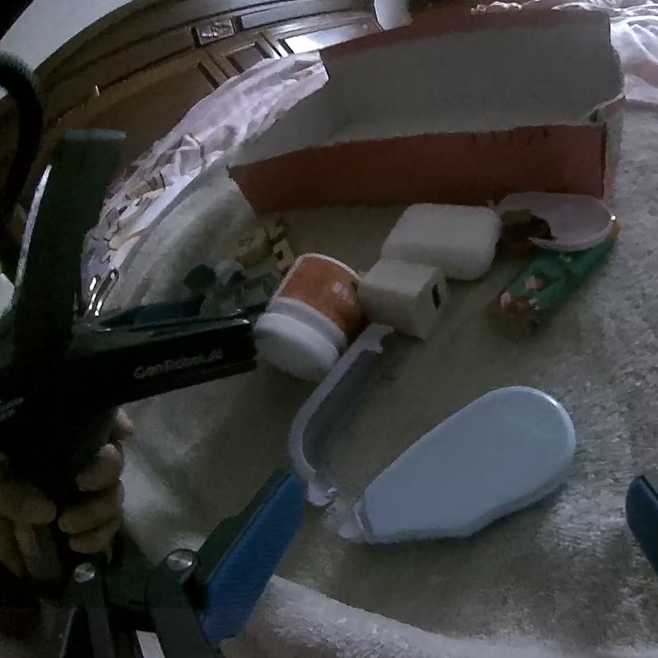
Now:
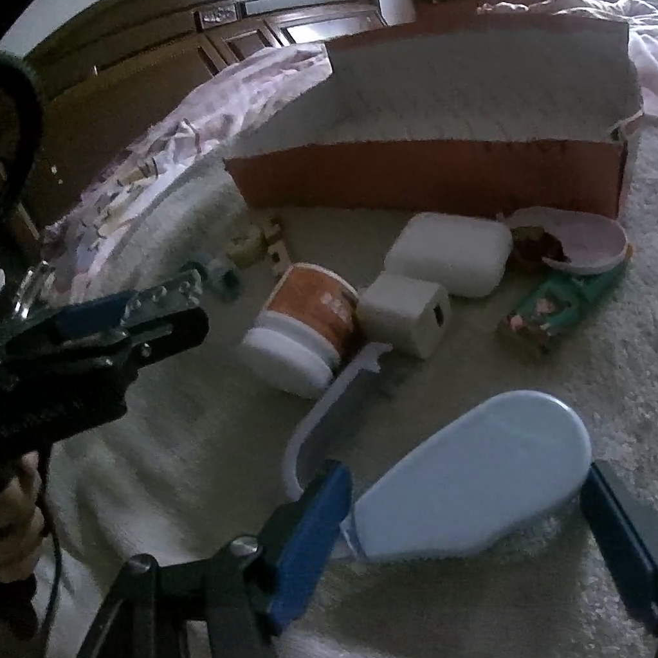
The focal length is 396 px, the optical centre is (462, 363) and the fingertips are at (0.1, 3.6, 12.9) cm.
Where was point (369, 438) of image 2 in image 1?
[371, 419]
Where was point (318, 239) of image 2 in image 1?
[320, 236]
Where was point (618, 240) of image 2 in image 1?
[603, 217]
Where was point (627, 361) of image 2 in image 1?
[616, 332]
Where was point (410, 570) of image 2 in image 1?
[414, 545]
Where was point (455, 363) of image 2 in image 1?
[451, 343]
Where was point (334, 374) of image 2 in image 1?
[339, 355]
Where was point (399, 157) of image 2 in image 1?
[391, 153]
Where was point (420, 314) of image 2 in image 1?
[418, 295]
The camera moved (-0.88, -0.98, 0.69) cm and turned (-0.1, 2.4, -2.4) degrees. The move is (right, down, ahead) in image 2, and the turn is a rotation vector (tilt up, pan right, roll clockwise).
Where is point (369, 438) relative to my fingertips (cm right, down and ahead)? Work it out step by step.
In image 1: (371, 419)
Lens distortion: too large to triangulate
Depth ≈ 14.8 cm
Right of the camera ≈ -3.6 cm
Down from the camera ≈ 2.9 cm
From the fingertips = (right, down, depth) - fingertips = (-3.6, 2.9, 14.8) - (0.1, 3.6, 12.9) = (-3.7, -0.7, 1.9) cm
Would the fingertips close on that exact spot? no
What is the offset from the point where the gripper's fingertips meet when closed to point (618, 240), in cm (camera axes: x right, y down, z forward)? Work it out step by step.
In image 1: (603, 217)
Lens distortion: large, but it mostly cancels out here
With the camera's turn undone = (603, 217) rotated by (0.1, -2.4, 2.4) degrees = (591, 224)
Shift in x = 591 - 618 = -27 px
Pixels from centre = 591 - 462 = 129 px
Depth = (focal length · move right - pixels from centre · move ahead) / shift = (396 · (-0.88) - 129 · 0.69) / (-27) = (-348.48 - 89.01) / (-27) = -437.49 / (-27) = 16.2 cm
Right of the camera ≈ 7.0 cm
Down from the camera ≈ -5.5 cm
From the fingertips = (right, down, depth) - fingertips = (7.0, -5.5, 16.2) - (0.1, 3.6, 12.9) = (6.9, -9.1, 3.3) cm
Would the fingertips close on that exact spot? no
